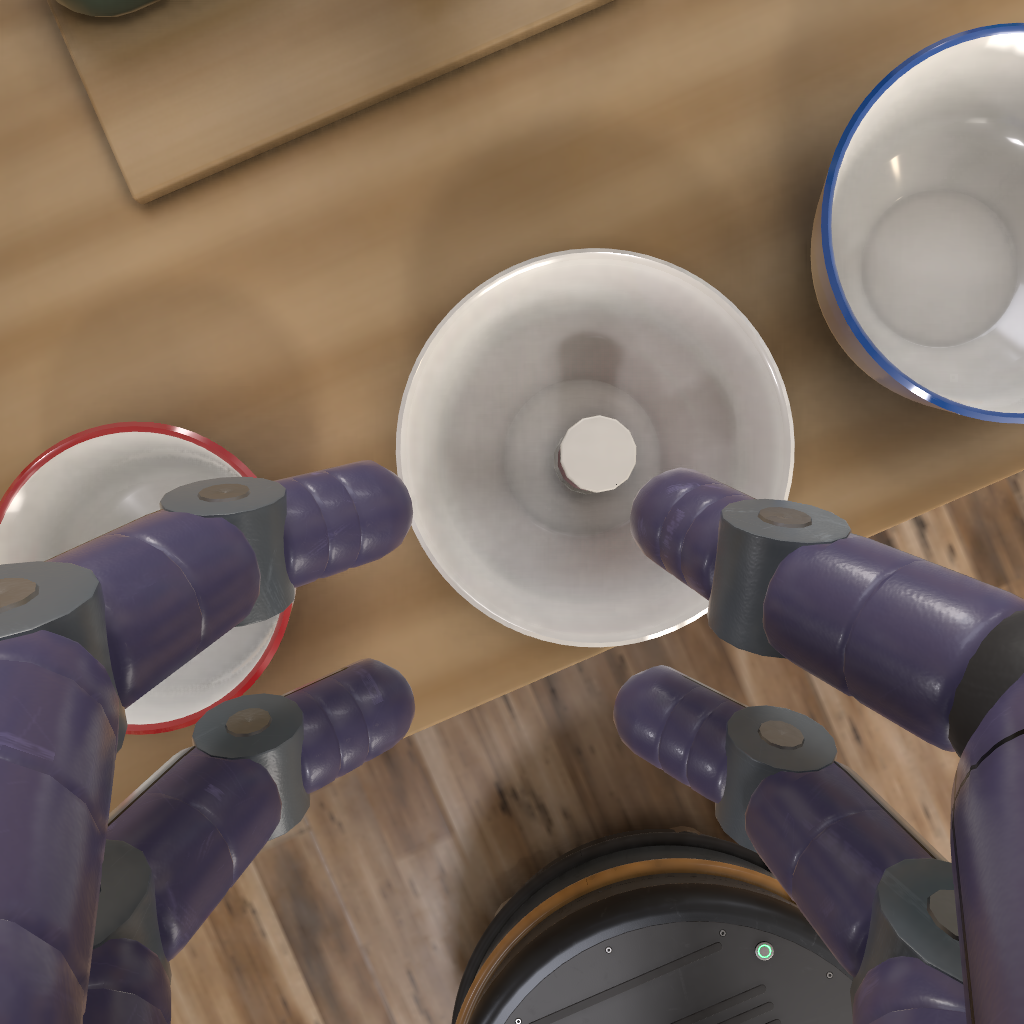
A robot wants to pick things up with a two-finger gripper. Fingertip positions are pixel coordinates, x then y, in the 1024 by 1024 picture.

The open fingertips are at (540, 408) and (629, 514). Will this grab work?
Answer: Yes

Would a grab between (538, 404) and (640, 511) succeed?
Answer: Yes

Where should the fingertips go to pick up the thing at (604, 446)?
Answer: [[560, 405], [618, 511]]

